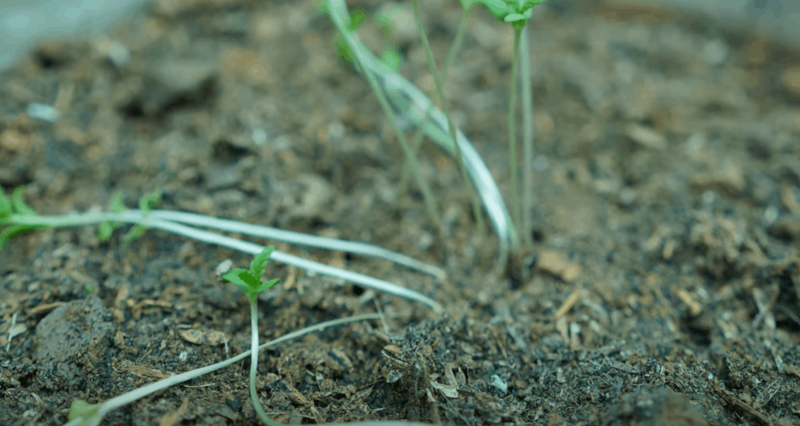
wondering how long the thin stem @ x=221, y=242 is
Answer:
about 83 millimetres
Along the viewing direction, how far away is the tiny sprout @ x=252, y=276?
Answer:
about 104 millimetres
